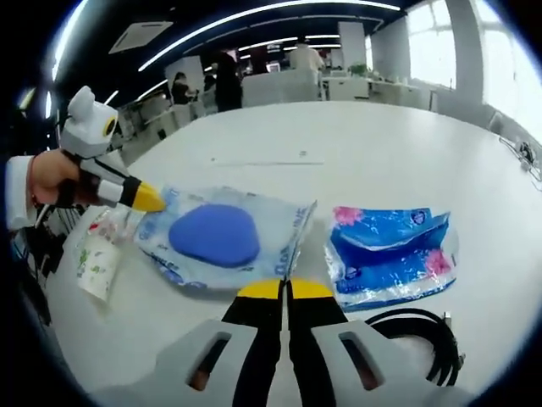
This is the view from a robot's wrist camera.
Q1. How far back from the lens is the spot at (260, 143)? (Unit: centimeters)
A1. 39.6 cm.

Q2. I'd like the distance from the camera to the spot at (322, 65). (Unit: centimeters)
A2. 201.4 cm.

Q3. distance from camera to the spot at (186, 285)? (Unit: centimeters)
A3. 15.1 cm.

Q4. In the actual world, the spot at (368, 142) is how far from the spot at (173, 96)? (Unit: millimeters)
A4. 3684 mm.

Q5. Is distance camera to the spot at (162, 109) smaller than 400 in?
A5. Yes.

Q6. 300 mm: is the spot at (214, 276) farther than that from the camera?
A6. No.

